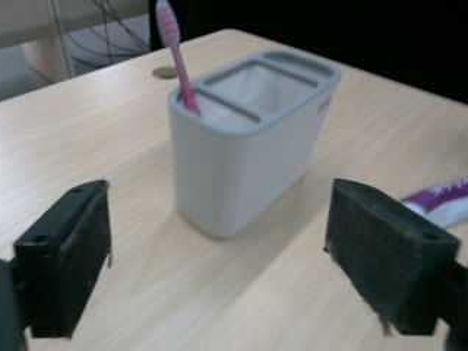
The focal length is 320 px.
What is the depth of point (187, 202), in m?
0.266
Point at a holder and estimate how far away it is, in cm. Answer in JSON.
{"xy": [250, 168], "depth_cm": 22.1}
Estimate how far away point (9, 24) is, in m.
1.282
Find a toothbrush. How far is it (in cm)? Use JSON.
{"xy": [173, 50], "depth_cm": 21.5}
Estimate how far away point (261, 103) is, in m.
0.302
